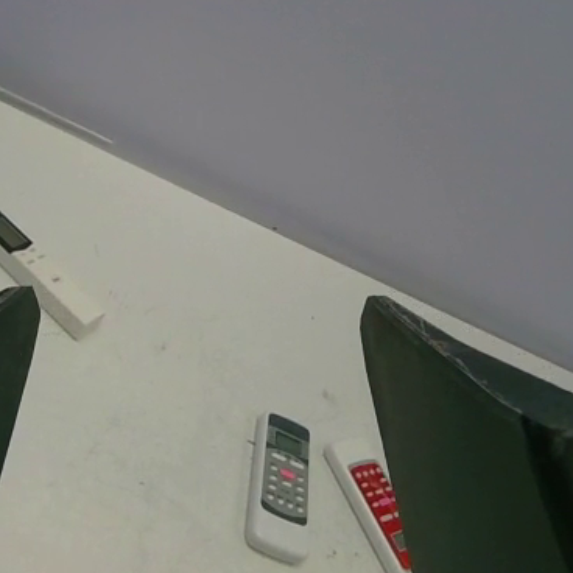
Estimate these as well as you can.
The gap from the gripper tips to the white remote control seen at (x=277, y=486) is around 42.7 centimetres.
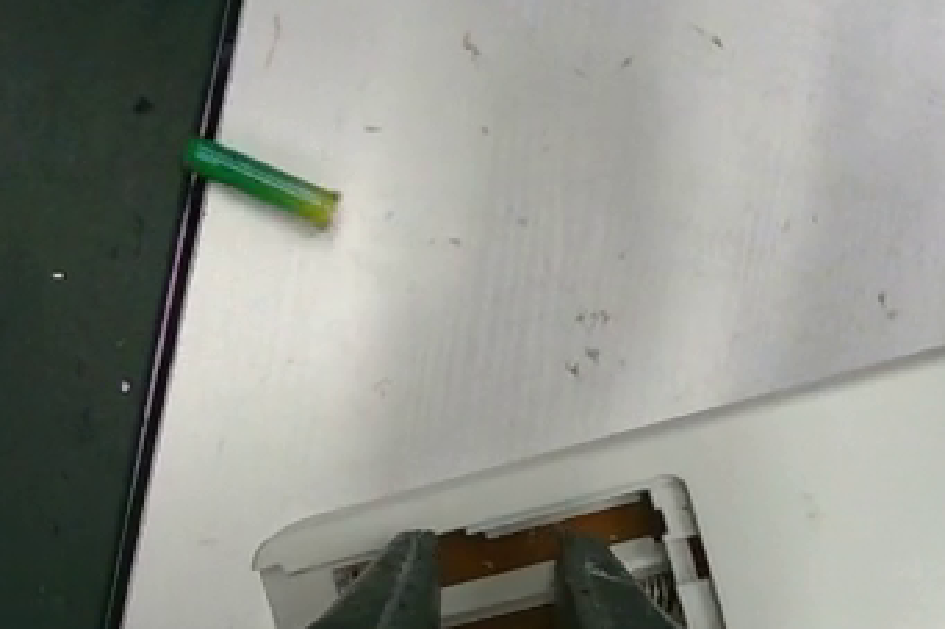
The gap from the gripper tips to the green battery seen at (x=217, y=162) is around 19.3 centimetres.
